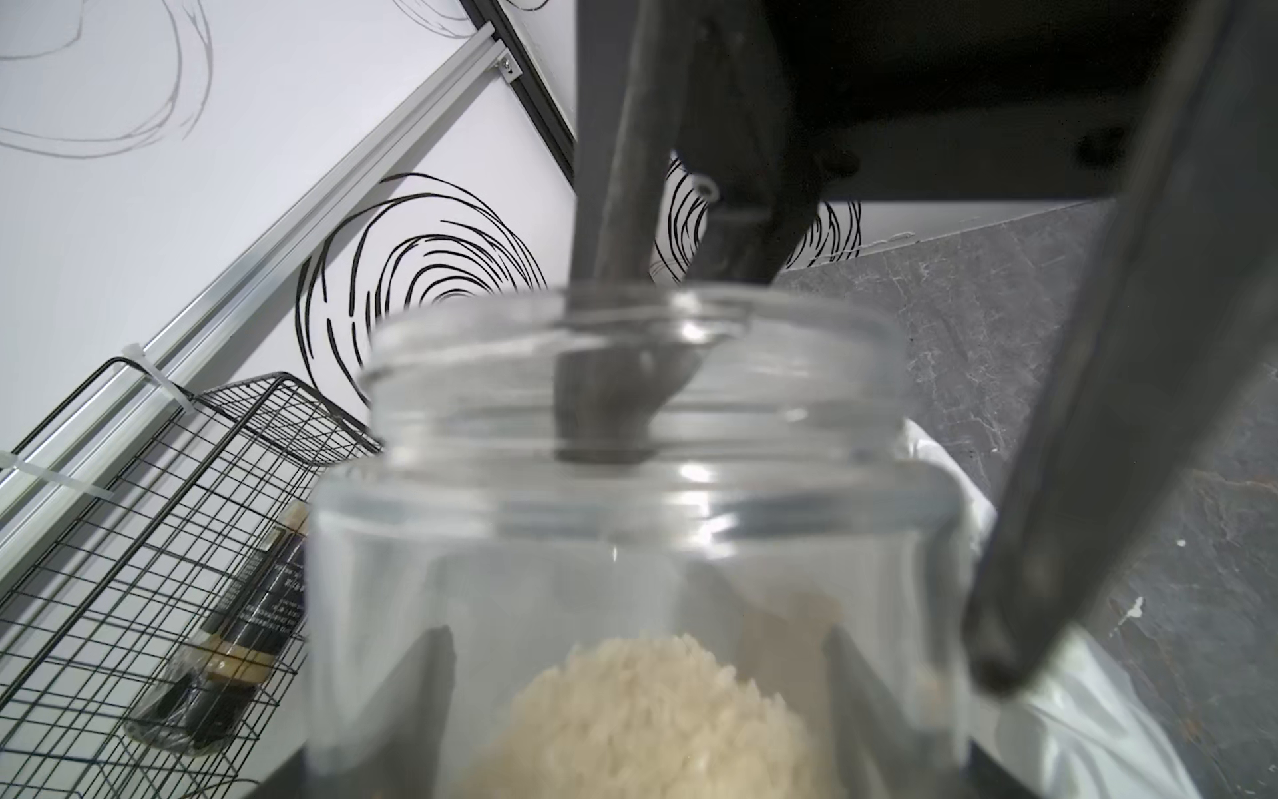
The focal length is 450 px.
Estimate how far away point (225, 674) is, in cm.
20.6
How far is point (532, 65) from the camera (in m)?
0.59
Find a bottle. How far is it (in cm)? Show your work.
Location: (184, 717)
Endpoints: (209, 614), (273, 663)
Size in pixels = √((273 - 209)² + (663 - 614)²) = 81 px
Actual size ≈ 3.7 cm
Depth = focal length · actual size / size in pixels = 450 · 3.7 / 81 = 20.6 cm
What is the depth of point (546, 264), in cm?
63.8
